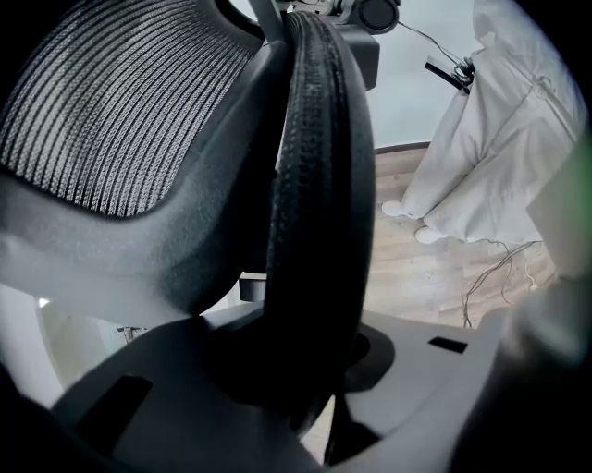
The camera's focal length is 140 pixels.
Depth reading at the point at x=416, y=269? Roughly is fine.
approximately 72cm
Depth reading at the point at x=379, y=207? Roughly is fine.
approximately 86cm
Depth reading at the point at x=387, y=308? Roughly is fine.
approximately 76cm
Depth reading at the point at x=377, y=216? Roughly is fine.
approximately 86cm
Depth reading at the point at x=397, y=261? Roughly is fine.
approximately 78cm
Depth reading at the point at x=388, y=147? Roughly is fine.
approximately 81cm
What is the distance between the point at x=418, y=263 and the point at x=397, y=261, measured point to point? Roughly is fine.
approximately 15cm
